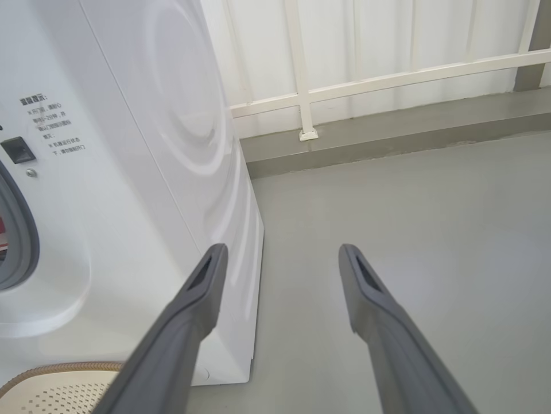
- closer: the machine near (137,143) or the white railed wall near (423,62): the machine
- the spot at pixel (49,157) distance to camera: 0.236 m
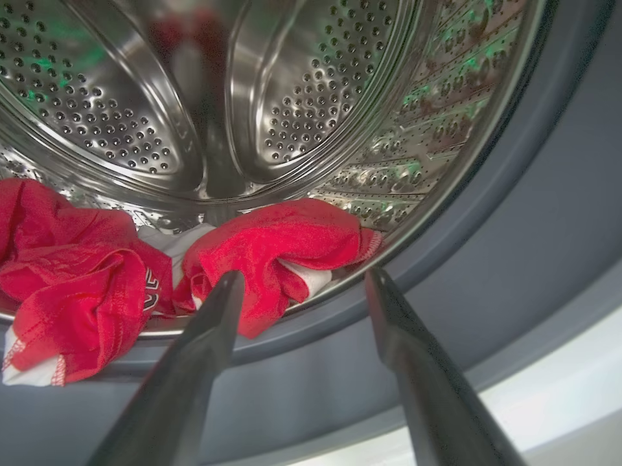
- the spot at pixel (90,282) distance to camera: 0.162 m
